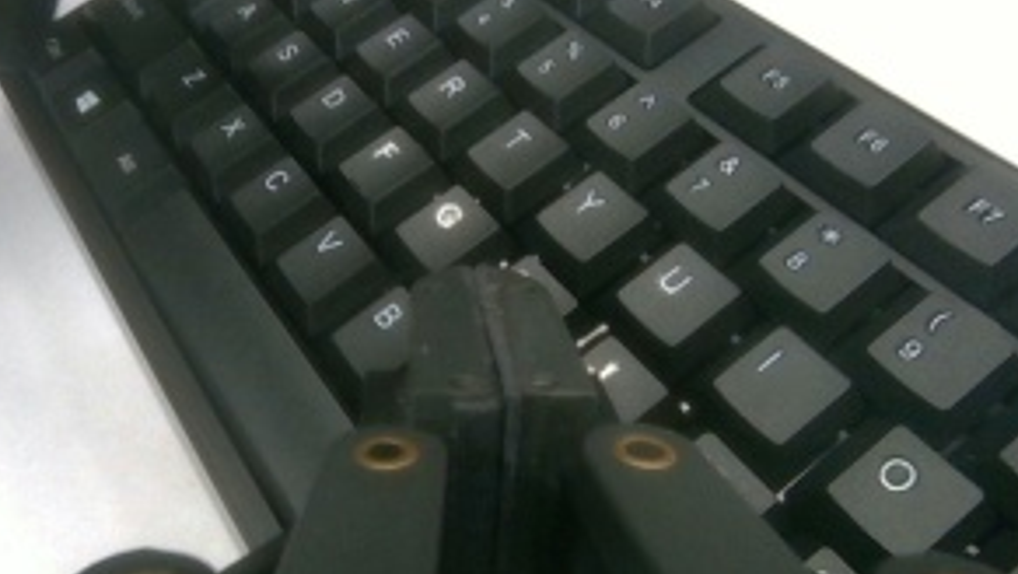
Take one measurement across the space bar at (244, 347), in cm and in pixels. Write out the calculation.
Physical size: about 1.6 cm
Edges: (197, 375), (281, 325)
Apparent size = sqrt((281 - 197)^2 + (375 - 325)^2) = 98 px
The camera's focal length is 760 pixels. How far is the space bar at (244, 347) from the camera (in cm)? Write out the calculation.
Distance from the camera = focal length * physical size / apparent size = 760 * 1.6 / 98 = 12.4 cm
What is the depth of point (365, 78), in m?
0.154
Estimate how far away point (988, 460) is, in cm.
9.4
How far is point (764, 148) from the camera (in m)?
0.126
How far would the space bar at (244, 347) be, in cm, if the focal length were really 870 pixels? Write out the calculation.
Distance from the camera = focal length * physical size / apparent size = 870 * 1.6 / 98 = 14.2 cm
